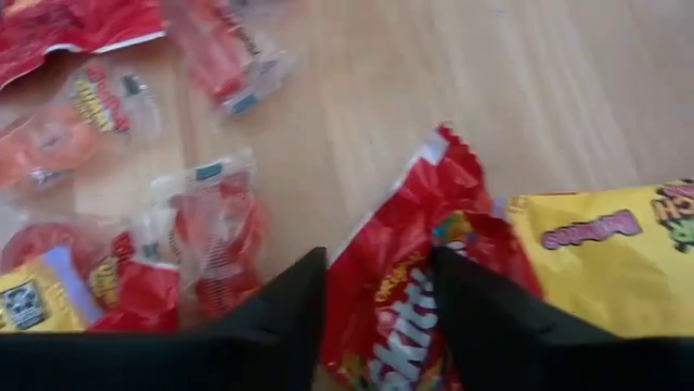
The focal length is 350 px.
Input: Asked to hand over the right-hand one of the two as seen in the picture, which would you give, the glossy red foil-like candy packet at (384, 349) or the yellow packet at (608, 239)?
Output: The yellow packet
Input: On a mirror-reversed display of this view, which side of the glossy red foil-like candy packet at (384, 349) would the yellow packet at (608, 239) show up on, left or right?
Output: Left
